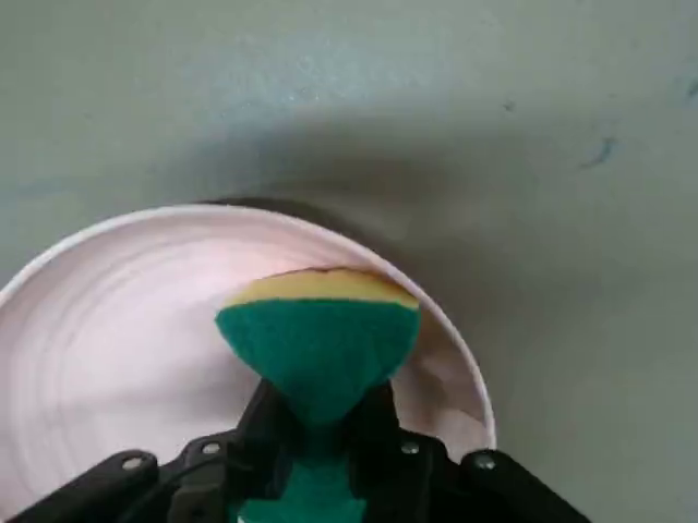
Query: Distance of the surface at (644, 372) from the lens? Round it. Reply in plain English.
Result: It's 17 cm away.
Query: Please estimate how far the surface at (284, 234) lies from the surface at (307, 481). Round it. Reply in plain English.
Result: I get 8 cm.
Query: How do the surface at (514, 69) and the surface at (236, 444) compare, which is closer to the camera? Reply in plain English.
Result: It looks like the surface at (236, 444) is nearer.
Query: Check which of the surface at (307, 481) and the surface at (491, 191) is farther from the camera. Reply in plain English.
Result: The surface at (491, 191) is more distant.
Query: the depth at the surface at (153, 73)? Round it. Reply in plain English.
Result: Estimated at 14 cm.
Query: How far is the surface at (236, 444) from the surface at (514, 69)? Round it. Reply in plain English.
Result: approx 14 cm
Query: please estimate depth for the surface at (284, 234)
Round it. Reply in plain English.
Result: Maybe 14 cm.
